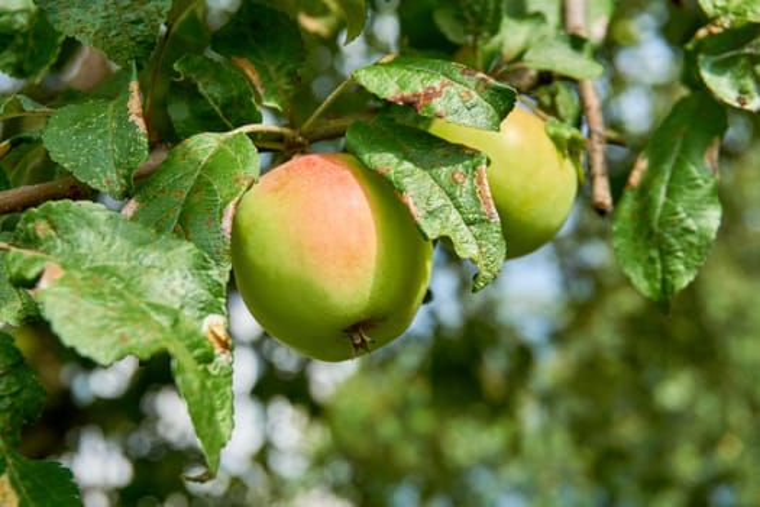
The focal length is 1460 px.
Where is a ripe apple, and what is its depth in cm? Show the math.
Position in the image: (329, 257)
Edges: (269, 171), (388, 341)
Apparent span = √((388 - 269)² + (341 - 171)²) = 208 px
Actual span ≈ 7.3 cm
Depth = focal length × actual span / apparent span = 1460 × 7.3 / 208 = 51.2 cm
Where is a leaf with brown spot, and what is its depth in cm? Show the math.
Position in the image: (672, 202)
Edges: (647, 296), (699, 93)
Apparent span = √((699 - 647)² + (296 - 93)²) = 210 px
Actual span ≈ 8.7 cm
Depth = focal length × actual span / apparent span = 1460 × 8.7 / 210 = 60.5 cm
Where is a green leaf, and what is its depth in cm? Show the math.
Position in the image: (131, 300)
Edges: (29, 210), (229, 390)
Apparent span = √((229 - 29)² + (390 - 210)²) = 269 px
Actual span ≈ 8.1 cm
Depth = focal length × actual span / apparent span = 1460 × 8.1 / 269 = 44.0 cm
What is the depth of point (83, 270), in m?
0.45
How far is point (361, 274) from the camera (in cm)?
51.0
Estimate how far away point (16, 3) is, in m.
0.60
